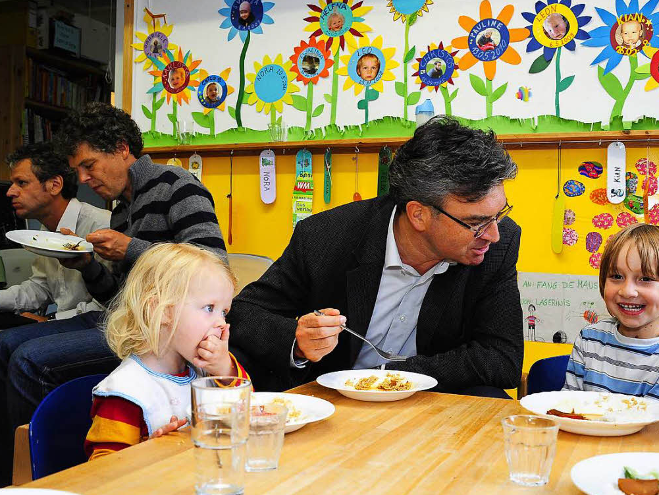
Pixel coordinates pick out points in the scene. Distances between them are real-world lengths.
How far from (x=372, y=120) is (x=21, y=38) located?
3.75 meters

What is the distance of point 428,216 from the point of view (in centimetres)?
186

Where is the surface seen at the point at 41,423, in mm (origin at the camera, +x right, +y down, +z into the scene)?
(-574, 351, 1295)

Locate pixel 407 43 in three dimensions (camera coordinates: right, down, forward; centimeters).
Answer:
(38, -99, 317)

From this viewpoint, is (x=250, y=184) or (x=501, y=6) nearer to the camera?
(x=501, y=6)

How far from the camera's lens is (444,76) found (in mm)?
3088

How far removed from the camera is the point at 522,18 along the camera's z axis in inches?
116

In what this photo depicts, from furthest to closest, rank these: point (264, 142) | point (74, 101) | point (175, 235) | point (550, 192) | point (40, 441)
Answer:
point (74, 101)
point (264, 142)
point (550, 192)
point (175, 235)
point (40, 441)

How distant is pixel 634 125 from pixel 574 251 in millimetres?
587

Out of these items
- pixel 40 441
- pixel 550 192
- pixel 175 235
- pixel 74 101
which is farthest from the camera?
pixel 74 101

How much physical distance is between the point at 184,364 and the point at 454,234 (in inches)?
31.8

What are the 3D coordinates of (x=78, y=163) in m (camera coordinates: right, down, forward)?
(-1.03, -0.34, 2.65)

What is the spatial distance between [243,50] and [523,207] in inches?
68.4

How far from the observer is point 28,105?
17.8ft

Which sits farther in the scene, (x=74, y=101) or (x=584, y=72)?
(x=74, y=101)

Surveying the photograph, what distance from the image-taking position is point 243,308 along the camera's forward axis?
1929 millimetres

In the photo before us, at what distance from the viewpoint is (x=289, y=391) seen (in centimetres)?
147

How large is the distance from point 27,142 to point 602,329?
4893mm

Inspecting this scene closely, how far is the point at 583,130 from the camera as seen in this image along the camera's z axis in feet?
9.33

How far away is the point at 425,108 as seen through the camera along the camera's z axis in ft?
9.76

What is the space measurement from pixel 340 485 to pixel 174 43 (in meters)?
3.39

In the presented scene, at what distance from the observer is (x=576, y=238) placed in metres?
2.84

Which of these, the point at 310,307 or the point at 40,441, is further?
the point at 310,307
